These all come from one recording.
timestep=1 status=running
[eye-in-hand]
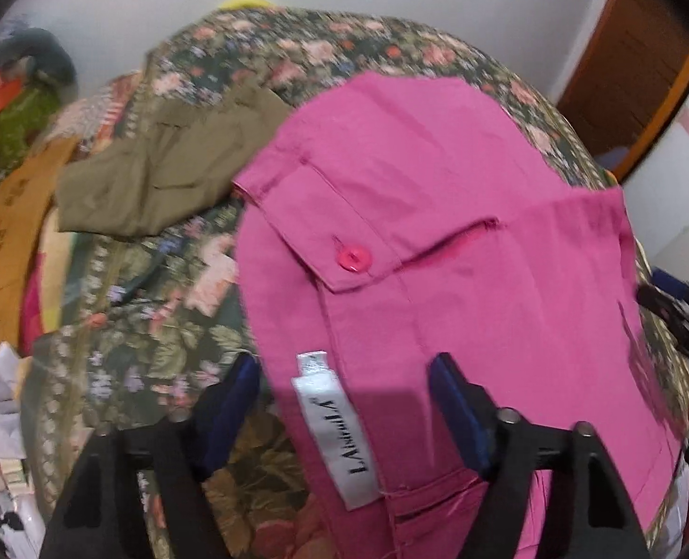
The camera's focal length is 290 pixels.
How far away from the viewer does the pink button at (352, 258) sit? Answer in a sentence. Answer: That's 145mm.
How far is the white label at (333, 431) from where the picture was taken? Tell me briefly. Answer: 103mm, roughly.
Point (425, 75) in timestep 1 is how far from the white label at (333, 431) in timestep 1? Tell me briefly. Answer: Estimated: 466mm.
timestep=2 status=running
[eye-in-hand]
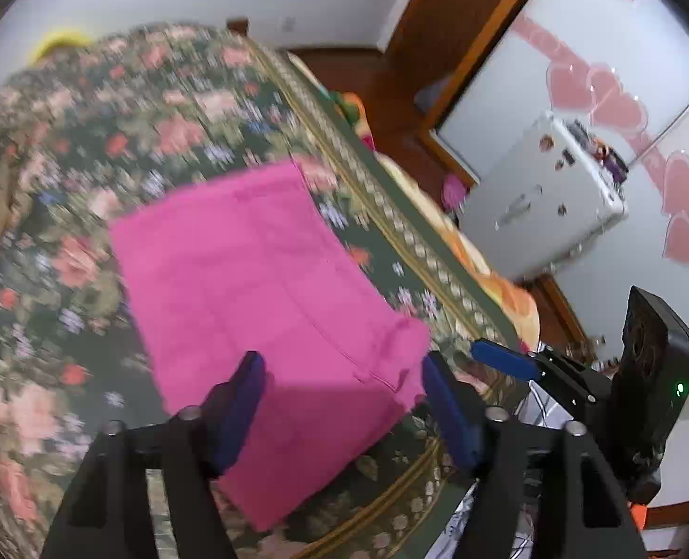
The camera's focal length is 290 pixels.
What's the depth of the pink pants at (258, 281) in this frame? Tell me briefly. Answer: Approximately 201mm.
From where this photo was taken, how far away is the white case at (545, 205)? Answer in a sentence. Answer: Its depth is about 676mm.
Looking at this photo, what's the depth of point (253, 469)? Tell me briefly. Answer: Roughly 133mm.
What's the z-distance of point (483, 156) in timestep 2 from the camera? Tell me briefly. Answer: Estimated at 1109mm.
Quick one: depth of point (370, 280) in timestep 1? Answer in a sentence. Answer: I'd estimate 141mm.
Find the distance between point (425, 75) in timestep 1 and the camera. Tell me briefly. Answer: Estimated at 351mm.
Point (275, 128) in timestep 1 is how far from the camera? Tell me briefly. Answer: Maybe 241mm.
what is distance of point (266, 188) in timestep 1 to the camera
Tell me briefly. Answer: Somewhere near 180mm.
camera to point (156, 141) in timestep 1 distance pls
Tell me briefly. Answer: About 285mm.
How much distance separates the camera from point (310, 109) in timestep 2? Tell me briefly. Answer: Estimated at 341mm.
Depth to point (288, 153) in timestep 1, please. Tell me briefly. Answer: Close to 189mm.
